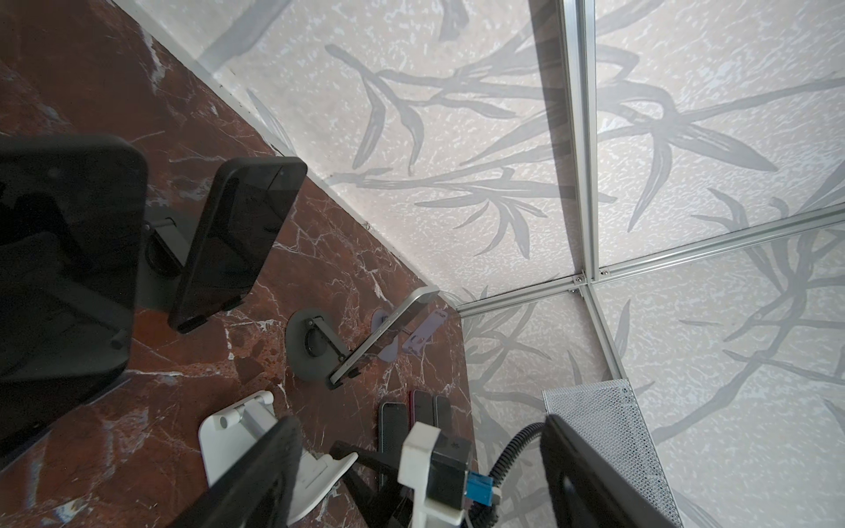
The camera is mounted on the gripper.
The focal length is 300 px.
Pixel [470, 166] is 21.0 cm above the table.
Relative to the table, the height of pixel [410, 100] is 17.7 cm.
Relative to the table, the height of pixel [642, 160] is 47.7 cm.
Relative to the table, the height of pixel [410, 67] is 19.7 cm.
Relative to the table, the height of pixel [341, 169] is 2.1 cm.
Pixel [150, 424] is 0.0 cm above the table.
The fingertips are 23.6 cm off the table.
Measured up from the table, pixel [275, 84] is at 3.8 cm.
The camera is 28.7 cm above the table.
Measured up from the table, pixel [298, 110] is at 3.7 cm.
